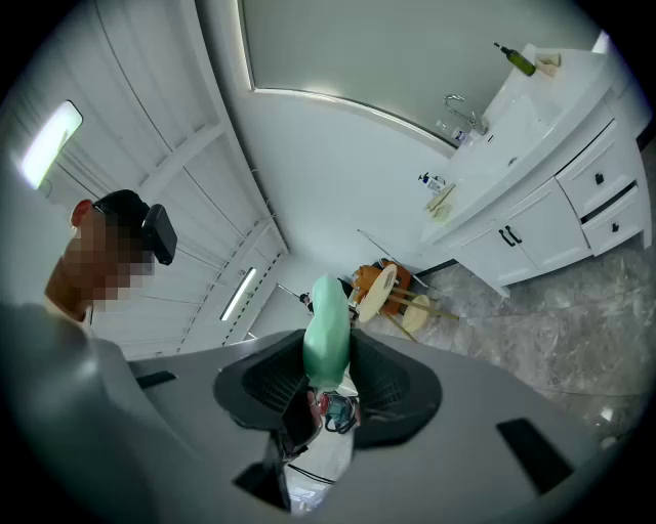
| the green soap @ (328, 332) camera distance | 9 cm |
| the green soap @ (328, 332) to the small dispenser bottle @ (434, 182) dist | 101 cm |
| camera proximity the small dispenser bottle @ (434, 182) vs point (383, 296) | the small dispenser bottle @ (434, 182) |
| distance camera to point (243, 191) | 204 cm |
| measured distance point (226, 373) to point (400, 242) | 181 cm |
| point (226, 373) range from camera | 5 cm |
| camera depth of point (400, 242) | 163 cm |
| point (372, 203) z-depth | 137 cm |
